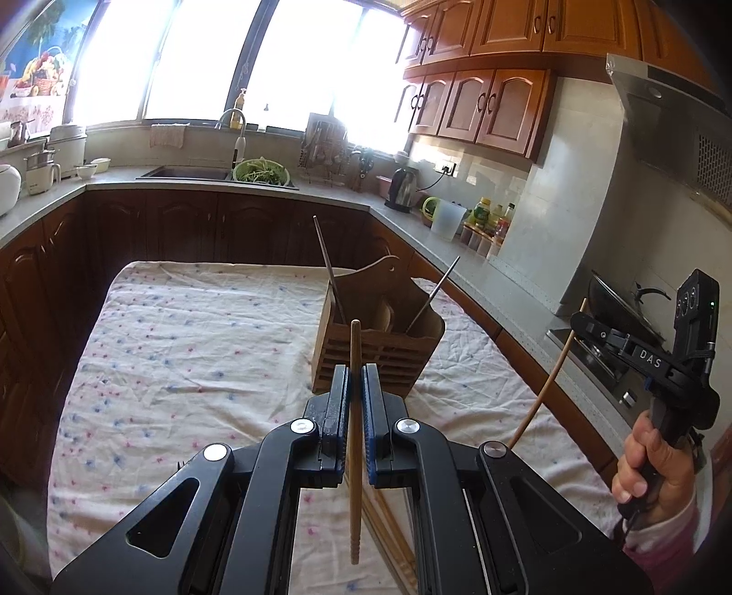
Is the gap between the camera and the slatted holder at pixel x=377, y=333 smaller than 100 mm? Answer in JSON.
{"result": false}
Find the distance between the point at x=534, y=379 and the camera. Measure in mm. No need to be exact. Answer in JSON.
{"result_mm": 539}
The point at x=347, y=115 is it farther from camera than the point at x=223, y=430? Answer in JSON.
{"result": true}
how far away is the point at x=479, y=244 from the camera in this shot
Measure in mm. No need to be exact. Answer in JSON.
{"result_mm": 1130}
